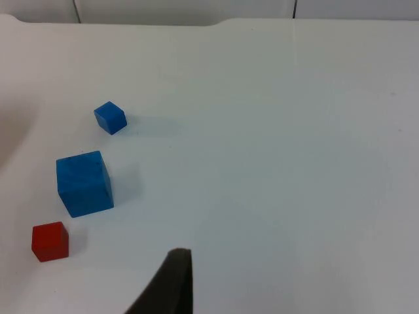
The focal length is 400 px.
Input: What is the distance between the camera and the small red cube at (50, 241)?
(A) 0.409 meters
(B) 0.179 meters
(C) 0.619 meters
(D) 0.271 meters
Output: A
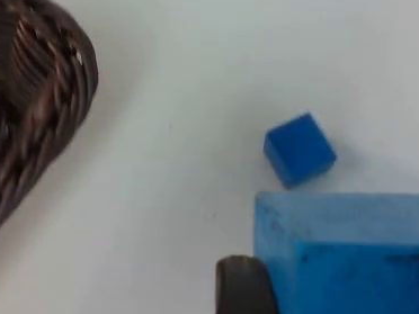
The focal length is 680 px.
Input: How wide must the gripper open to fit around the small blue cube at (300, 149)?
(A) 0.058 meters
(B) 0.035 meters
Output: B
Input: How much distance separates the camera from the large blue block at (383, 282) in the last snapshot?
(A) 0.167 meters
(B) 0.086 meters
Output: B
